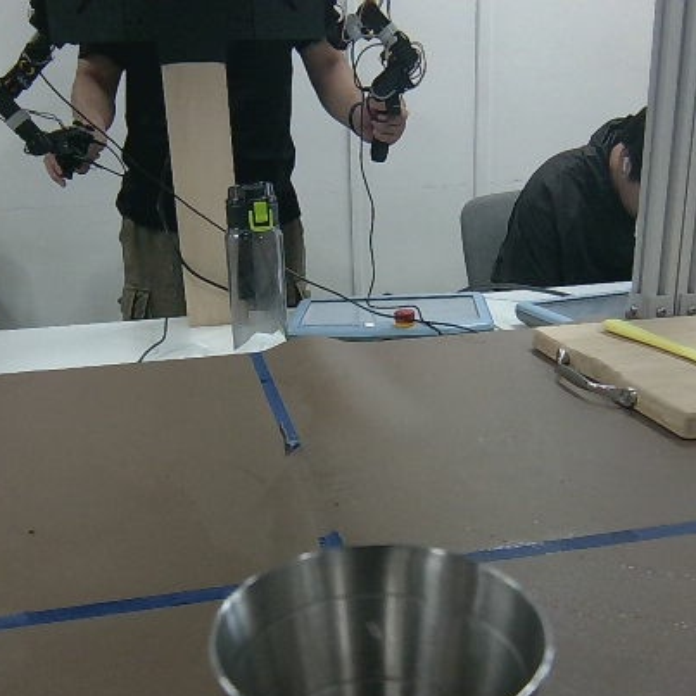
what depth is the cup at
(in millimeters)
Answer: 142 mm
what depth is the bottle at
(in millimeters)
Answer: 936 mm
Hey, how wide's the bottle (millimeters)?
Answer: 66 mm
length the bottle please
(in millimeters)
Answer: 175 mm
